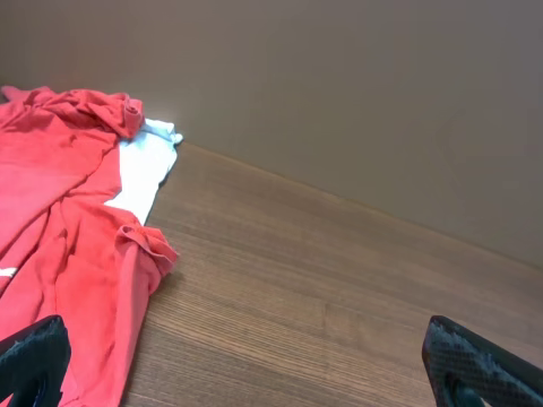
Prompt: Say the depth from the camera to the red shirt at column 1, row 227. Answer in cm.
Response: approx. 27.2 cm

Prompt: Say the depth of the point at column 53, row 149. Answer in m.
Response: approx. 0.404 m

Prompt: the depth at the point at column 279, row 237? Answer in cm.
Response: approx. 46.0 cm

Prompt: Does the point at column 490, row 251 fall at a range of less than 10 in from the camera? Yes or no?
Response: no

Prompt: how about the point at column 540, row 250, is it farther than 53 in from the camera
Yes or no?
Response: no

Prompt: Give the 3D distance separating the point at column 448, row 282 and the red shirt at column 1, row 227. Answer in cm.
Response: approx. 52.2 cm

